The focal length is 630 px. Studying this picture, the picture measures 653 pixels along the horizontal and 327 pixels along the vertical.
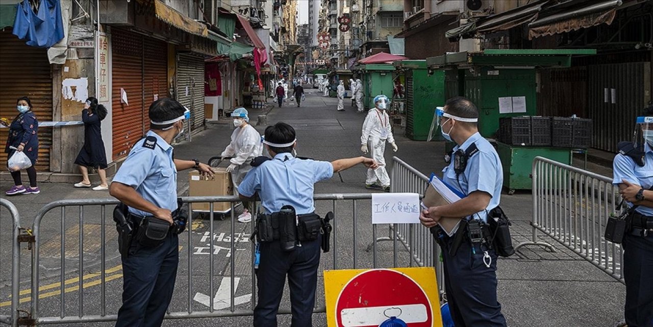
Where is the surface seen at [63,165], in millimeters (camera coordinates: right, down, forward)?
(-5013, 44, 11914)

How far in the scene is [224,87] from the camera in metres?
30.0

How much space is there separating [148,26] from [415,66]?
341 inches

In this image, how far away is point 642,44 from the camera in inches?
487

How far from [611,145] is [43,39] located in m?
12.2

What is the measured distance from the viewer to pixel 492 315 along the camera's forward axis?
404 centimetres

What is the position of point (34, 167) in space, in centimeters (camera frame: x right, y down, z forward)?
(-518, 8, 1110)

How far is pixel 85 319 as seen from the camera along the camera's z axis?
494 centimetres

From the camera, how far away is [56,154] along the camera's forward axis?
11.9 meters

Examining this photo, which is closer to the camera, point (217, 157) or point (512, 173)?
point (217, 157)

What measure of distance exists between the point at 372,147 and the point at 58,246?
6176 mm

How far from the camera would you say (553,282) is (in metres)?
6.52

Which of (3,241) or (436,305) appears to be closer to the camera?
(436,305)

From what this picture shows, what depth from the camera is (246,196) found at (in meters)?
4.58

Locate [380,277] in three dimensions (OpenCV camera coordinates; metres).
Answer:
(0.40, 0.84, 4.63)

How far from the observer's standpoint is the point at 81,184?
11.3 meters

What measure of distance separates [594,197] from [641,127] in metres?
1.73

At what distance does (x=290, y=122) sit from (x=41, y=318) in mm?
24128

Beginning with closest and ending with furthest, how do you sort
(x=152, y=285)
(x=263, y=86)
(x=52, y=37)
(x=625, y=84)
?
(x=152, y=285) < (x=52, y=37) < (x=625, y=84) < (x=263, y=86)

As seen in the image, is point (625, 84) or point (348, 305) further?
point (625, 84)

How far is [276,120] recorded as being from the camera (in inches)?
1228

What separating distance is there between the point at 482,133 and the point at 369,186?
8.90 feet

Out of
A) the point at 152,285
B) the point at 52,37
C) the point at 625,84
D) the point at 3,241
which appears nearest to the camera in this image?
the point at 152,285
